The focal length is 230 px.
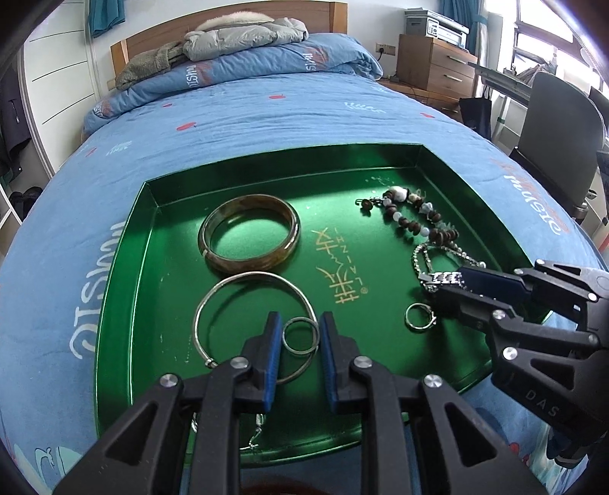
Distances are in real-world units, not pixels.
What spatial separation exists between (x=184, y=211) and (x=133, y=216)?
0.052m

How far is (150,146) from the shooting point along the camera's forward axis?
1.088 feet

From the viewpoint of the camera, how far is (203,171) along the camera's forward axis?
0.192 meters

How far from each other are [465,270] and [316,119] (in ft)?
1.161

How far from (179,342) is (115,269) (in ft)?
0.219

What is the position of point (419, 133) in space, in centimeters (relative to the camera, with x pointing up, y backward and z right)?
(22.5, -34.6, 21.6)

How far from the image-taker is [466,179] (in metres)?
0.247

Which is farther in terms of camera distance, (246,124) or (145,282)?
(246,124)

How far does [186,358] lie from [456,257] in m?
0.207

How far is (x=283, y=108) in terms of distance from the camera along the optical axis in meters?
0.416

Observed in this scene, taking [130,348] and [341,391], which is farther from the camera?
[130,348]

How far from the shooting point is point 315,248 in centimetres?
16.6

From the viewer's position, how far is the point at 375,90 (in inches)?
24.22

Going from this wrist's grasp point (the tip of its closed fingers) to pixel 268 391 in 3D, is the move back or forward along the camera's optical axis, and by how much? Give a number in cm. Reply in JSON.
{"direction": "back", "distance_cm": 6.1}

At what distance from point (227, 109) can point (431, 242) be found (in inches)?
19.93

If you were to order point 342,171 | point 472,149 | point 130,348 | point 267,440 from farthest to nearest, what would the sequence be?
1. point 472,149
2. point 342,171
3. point 130,348
4. point 267,440

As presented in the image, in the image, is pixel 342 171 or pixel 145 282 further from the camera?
pixel 342 171

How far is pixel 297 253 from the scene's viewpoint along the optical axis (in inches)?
6.44

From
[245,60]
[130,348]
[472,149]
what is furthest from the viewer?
[245,60]

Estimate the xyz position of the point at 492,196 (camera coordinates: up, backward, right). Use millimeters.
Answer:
(80, -226, 254)

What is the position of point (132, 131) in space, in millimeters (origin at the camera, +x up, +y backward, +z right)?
(347, -451, -469)

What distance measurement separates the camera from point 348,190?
0.208 metres

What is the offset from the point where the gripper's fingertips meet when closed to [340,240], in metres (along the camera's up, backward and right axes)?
(0.046, -0.040, 0.029)

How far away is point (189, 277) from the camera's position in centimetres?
15.2

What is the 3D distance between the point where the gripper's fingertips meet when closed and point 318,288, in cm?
2.4

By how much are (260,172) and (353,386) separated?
0.193 m

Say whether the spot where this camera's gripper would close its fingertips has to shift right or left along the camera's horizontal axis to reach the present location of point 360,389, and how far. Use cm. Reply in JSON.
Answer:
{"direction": "right", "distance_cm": 2.1}
